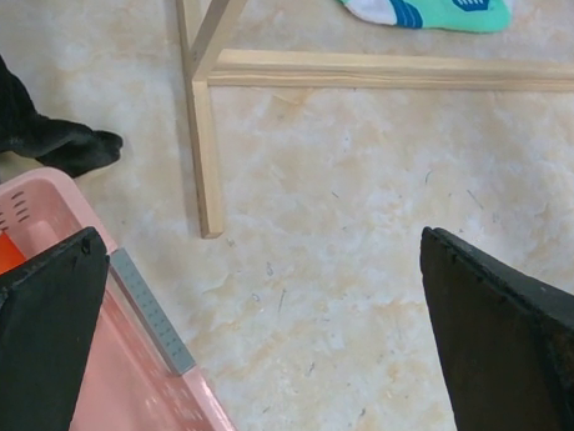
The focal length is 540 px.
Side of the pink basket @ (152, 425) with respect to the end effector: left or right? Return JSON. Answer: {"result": "left"}
